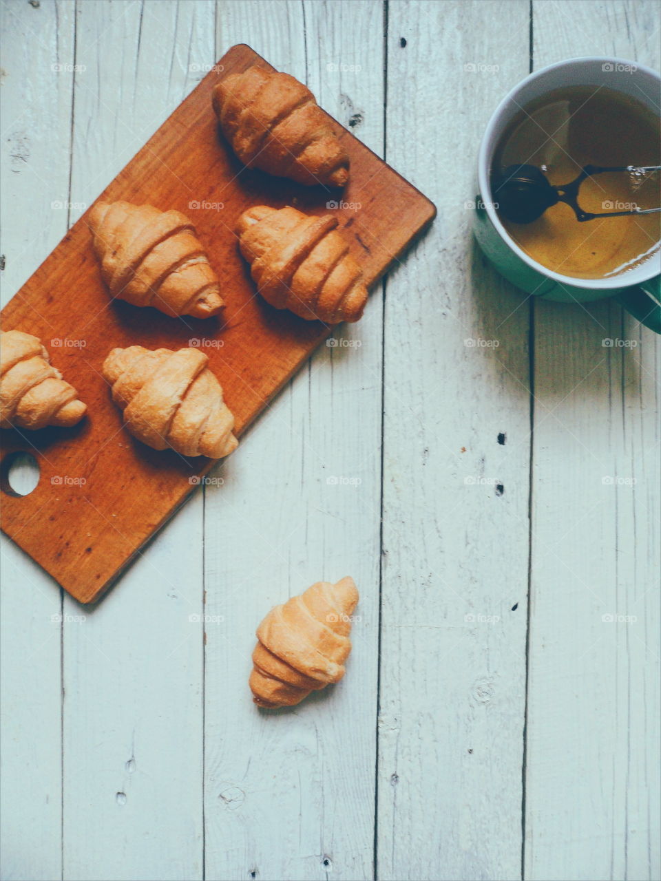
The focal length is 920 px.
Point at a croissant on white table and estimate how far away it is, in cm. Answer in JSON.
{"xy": [303, 644], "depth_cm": 48.3}
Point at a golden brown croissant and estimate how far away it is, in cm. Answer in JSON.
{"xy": [279, 126], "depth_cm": 47.1}
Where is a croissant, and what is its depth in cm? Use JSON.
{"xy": [170, 400], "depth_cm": 46.6}
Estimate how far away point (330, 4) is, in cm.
50.6
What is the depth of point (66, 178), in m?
0.512
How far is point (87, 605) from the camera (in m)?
0.515
